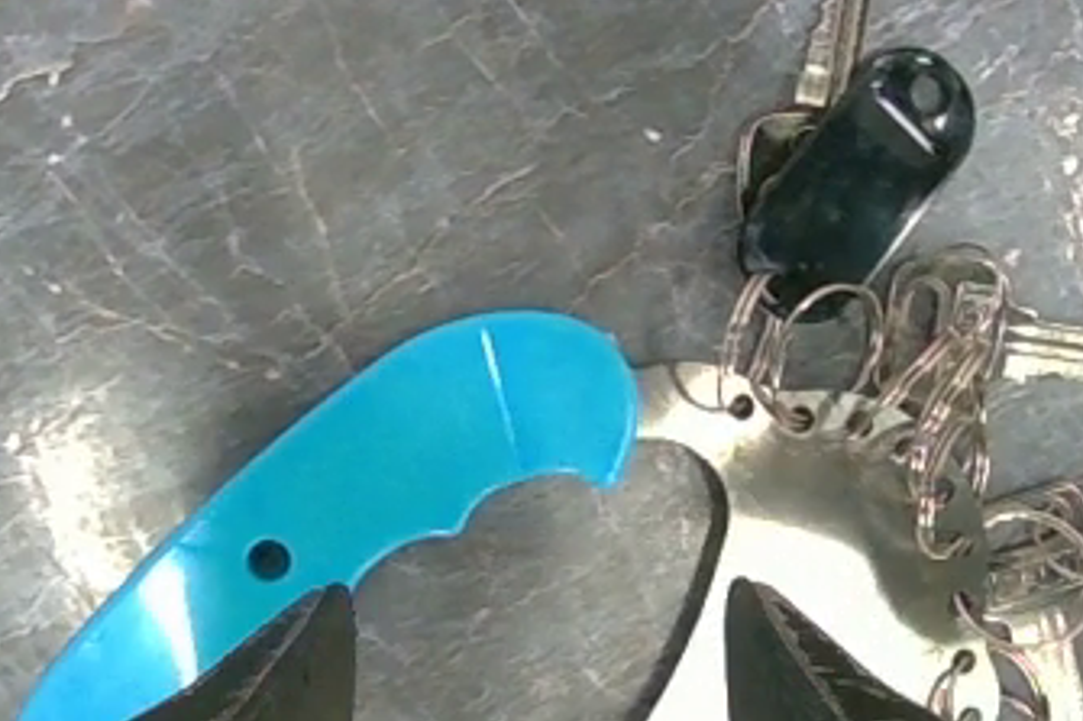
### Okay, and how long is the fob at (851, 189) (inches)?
1.8 inches.

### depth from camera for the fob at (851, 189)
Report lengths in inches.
7.5 inches.

